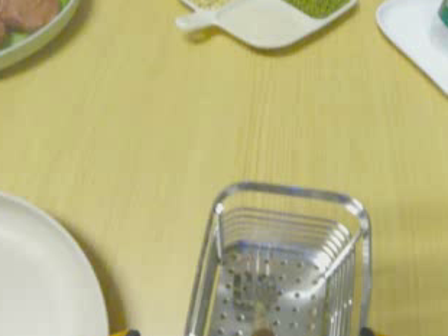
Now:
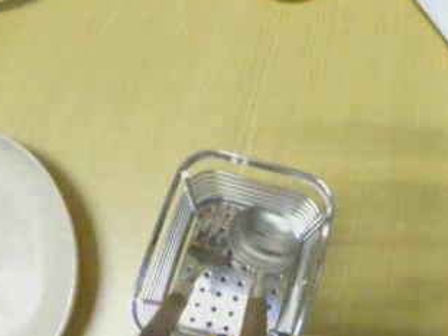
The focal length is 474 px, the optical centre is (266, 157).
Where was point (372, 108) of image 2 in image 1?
[370, 146]
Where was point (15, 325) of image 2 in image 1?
out of view
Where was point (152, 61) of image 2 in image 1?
[153, 120]
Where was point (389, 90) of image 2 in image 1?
[383, 128]
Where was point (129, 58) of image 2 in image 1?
[129, 118]
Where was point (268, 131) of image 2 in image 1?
[276, 177]
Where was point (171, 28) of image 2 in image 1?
[166, 87]
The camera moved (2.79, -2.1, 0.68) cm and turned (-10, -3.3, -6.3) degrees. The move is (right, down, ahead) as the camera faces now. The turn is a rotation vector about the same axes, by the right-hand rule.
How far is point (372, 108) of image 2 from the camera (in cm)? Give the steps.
Match in image 1: (370, 146)
Lens distortion: too large to triangulate
Depth by eye ~ 35.5 cm
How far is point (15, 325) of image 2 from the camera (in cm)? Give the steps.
Match in image 1: out of view, so can't triangulate
Depth by eye ~ 27.2 cm
